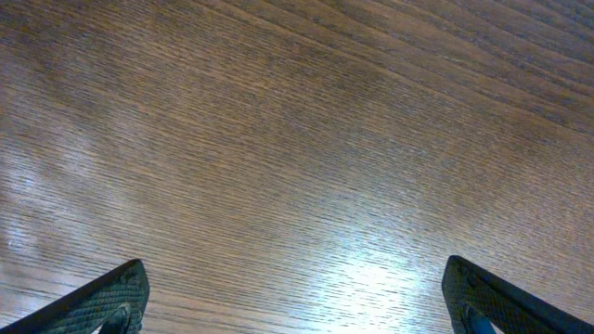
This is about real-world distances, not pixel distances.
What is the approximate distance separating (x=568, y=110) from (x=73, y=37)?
0.691 ft

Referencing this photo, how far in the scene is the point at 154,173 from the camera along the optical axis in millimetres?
136

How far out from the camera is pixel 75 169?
135mm

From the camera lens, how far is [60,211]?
14.1 cm

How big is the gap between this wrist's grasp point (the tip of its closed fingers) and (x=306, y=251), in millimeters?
59

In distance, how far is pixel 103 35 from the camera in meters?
0.116

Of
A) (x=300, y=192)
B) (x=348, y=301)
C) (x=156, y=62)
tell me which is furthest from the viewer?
(x=348, y=301)

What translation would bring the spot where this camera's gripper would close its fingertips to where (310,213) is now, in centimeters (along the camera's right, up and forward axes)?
(0.7, 1.1, 5.1)

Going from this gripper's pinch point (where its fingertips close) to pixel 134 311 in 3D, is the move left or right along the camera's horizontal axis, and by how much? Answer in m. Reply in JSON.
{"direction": "left", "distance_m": 0.047}

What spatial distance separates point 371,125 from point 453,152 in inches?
1.62

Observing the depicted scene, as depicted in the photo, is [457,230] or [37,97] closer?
[37,97]

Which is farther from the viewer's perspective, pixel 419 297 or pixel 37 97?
pixel 419 297

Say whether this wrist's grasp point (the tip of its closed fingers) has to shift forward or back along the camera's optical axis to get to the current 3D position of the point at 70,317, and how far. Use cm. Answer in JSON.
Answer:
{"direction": "back", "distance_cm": 3.2}

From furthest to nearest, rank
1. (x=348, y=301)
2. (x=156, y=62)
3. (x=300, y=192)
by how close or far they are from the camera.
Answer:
1. (x=348, y=301)
2. (x=300, y=192)
3. (x=156, y=62)

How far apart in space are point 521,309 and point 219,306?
142 millimetres

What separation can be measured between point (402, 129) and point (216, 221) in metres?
0.097

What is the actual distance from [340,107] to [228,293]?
11.3 cm

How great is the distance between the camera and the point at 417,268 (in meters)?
0.160

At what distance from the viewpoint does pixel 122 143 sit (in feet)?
0.431

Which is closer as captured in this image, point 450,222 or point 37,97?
point 37,97

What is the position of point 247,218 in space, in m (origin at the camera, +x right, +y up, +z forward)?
(-0.025, -0.025, 0.146)

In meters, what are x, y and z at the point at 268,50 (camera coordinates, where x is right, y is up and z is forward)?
(-0.012, 0.047, 0.120)

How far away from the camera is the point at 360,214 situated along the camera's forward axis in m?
0.147

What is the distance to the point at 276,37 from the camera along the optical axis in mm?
119

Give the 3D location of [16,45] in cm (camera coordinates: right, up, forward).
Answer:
(-11.0, 4.8, 11.7)

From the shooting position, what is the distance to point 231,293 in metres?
0.161

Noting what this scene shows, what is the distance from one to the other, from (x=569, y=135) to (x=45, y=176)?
0.240m
